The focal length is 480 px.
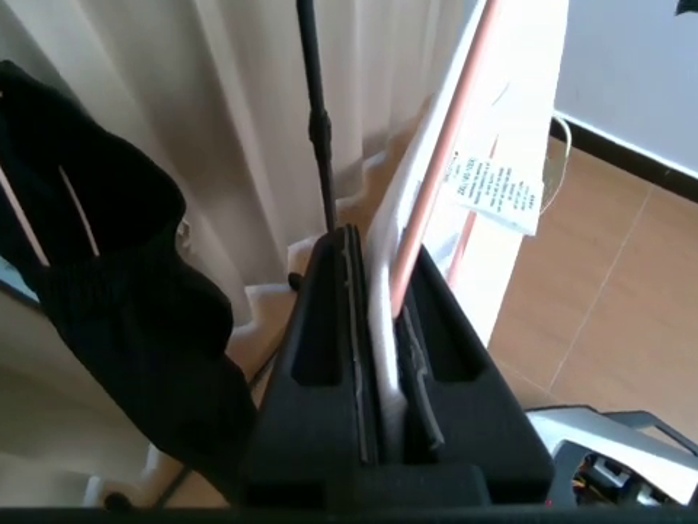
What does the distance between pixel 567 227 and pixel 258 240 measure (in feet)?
3.179

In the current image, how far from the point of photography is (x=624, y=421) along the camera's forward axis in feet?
3.350

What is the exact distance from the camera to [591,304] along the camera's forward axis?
1381 millimetres

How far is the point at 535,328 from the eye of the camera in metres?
1.360

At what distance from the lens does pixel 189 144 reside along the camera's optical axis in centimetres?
81.6

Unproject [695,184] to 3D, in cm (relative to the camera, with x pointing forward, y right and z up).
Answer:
(143.7, 103.9, 23.3)

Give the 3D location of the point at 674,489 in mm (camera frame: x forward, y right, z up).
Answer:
(950, 646, -453)

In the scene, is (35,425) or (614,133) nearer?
(35,425)

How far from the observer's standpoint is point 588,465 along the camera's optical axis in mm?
1034

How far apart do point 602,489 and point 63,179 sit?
1.167 m

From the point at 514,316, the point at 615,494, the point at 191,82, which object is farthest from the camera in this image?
the point at 514,316

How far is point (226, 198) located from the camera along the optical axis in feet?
3.289

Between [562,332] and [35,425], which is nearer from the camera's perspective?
[35,425]

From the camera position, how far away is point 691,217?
147.9cm

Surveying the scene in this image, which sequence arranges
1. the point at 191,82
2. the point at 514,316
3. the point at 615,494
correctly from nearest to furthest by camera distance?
the point at 191,82
the point at 615,494
the point at 514,316

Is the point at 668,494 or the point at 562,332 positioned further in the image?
the point at 562,332

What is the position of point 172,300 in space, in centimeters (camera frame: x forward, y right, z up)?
(38.5, -14.6, -3.2)

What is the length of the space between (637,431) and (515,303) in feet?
1.563

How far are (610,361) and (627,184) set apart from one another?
0.616 metres

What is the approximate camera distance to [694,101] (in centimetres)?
128.2

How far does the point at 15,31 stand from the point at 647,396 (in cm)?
148.2

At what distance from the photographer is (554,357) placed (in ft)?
4.316
